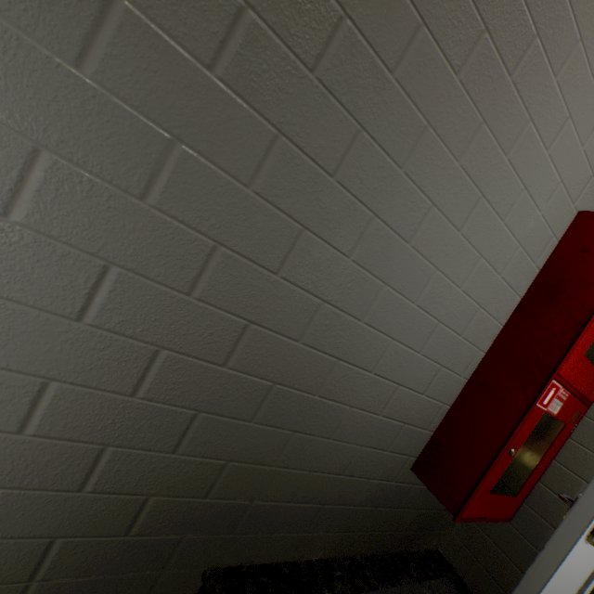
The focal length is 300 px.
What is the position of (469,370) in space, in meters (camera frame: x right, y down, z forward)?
(0.90, 0.38, 1.55)

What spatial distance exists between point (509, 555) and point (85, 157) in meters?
2.88

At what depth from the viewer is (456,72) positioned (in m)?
0.94

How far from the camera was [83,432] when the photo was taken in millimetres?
819

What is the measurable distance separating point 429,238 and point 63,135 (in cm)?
111

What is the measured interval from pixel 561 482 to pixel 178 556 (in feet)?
7.14

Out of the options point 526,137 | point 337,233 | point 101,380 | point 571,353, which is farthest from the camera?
point 571,353

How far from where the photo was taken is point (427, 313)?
126 centimetres

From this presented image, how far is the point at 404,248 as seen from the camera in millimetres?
1090

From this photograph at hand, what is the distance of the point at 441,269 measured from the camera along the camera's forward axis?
3.97ft

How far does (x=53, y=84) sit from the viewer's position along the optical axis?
0.58m

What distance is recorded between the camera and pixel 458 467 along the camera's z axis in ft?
4.75

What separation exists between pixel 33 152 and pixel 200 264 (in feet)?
1.30

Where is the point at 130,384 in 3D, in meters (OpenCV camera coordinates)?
(-0.47, 0.25, 0.83)

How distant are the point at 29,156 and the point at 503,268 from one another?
1.70 metres

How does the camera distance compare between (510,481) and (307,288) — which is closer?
(307,288)

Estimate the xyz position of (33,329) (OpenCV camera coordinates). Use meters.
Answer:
(-0.61, 0.07, 0.69)

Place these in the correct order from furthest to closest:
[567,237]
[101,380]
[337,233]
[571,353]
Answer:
[567,237]
[571,353]
[337,233]
[101,380]

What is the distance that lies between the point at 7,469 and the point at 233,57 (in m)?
1.17

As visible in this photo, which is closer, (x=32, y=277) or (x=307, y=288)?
(x=32, y=277)

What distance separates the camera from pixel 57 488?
84 centimetres

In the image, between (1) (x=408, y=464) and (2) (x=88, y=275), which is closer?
(2) (x=88, y=275)

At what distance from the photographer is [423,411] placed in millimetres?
1491
